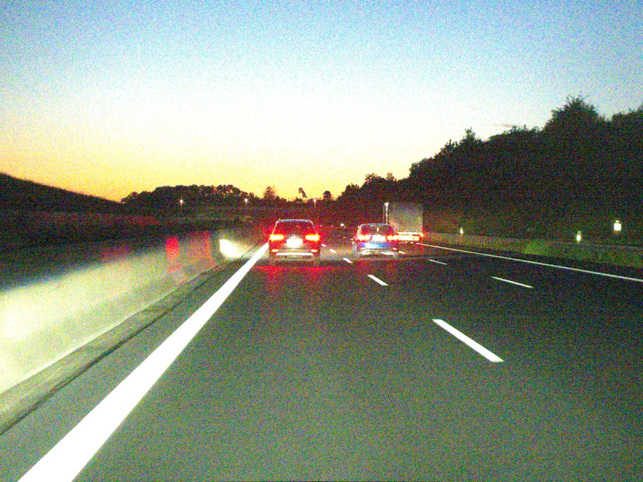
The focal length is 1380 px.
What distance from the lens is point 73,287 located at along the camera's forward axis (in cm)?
1630

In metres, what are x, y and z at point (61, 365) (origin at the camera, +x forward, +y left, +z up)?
(14.33, 2.71, -1.29)

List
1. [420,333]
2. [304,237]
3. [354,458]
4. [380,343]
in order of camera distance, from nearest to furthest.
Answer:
[354,458] → [380,343] → [420,333] → [304,237]

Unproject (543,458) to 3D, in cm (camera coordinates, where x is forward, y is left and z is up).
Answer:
(911, -147, -142)

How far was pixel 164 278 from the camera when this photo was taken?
26.8 meters

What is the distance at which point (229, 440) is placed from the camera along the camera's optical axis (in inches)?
374

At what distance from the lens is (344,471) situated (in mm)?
8562

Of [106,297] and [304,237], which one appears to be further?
[304,237]

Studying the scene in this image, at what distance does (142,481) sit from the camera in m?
8.12

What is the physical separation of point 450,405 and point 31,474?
14.2 ft

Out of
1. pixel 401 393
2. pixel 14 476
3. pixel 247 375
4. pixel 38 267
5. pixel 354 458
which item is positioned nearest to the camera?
pixel 14 476

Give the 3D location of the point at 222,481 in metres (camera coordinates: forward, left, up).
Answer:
(8.16, 0.59, -1.42)

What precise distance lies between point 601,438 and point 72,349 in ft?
22.9

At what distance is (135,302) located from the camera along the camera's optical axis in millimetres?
21173

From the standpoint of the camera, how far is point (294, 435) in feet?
32.7

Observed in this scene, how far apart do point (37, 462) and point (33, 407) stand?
2694 millimetres

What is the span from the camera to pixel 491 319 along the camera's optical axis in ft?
71.1

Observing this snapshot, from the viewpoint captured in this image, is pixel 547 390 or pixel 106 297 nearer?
pixel 547 390

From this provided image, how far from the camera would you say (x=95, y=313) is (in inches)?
698

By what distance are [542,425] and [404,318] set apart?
11.1 meters

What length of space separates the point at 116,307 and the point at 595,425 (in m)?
10.1

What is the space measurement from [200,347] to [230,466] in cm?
771
